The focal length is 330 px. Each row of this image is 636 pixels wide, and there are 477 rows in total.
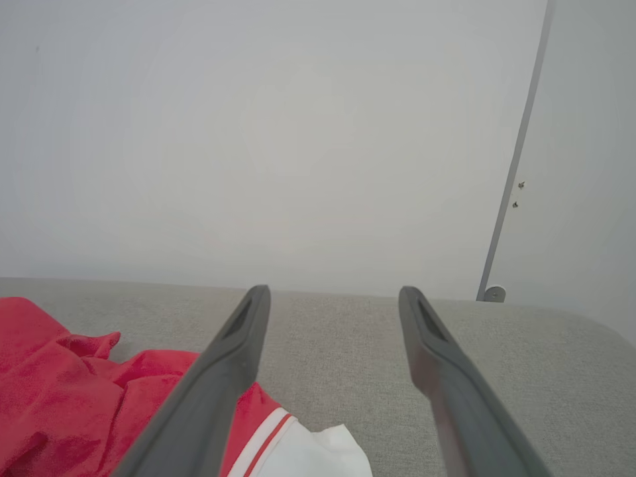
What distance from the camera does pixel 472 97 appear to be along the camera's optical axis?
19.07 inches

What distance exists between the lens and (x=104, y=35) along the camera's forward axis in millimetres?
519

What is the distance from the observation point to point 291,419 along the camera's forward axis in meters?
0.257

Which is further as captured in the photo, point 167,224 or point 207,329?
point 167,224

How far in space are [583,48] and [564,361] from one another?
47.6 centimetres

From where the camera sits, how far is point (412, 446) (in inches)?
10.24

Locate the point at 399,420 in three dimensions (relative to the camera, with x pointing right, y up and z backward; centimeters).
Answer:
(7.1, -15.8, -28.1)

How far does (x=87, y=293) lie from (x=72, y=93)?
1.139ft

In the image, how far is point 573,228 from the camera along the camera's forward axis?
23.73 inches

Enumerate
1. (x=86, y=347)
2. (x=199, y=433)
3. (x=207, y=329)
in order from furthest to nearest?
(x=207, y=329) → (x=86, y=347) → (x=199, y=433)

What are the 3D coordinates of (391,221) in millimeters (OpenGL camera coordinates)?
(131, 29, -580)

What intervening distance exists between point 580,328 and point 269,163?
51.2 centimetres

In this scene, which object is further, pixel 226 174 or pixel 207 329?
pixel 226 174

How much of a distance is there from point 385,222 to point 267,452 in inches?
16.69

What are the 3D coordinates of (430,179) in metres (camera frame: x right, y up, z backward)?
(0.188, 0.098, -0.542)

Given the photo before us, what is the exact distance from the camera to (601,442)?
0.259m

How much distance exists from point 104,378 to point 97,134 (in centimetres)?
48.4

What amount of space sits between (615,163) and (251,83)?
0.638 meters

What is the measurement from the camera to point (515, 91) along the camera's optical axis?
47.3 centimetres

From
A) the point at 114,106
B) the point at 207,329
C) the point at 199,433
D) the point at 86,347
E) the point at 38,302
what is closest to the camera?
the point at 199,433

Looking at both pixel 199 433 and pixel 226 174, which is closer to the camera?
pixel 199 433

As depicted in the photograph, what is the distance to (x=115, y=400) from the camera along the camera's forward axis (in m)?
0.248

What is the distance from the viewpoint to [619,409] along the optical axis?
28.9cm
